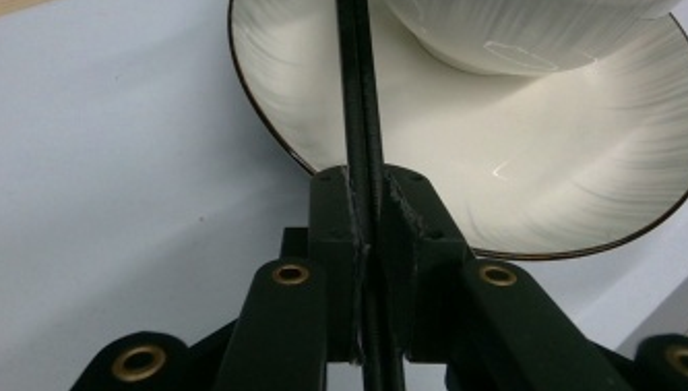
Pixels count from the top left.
the depth at the spot at pixel column 114, row 50?
17.7 centimetres.
Which one is farther, camera-wise: the spot at pixel column 348, row 303 or the spot at pixel column 294, row 203?
The spot at pixel column 294, row 203.
Measure how far the spot at pixel column 114, row 50 and the spot at pixel column 484, row 156 are from each other.
15.3 centimetres.
Length of the straight line joining the spot at pixel column 294, row 203 and the spot at pixel column 480, row 92?
9.0 centimetres.
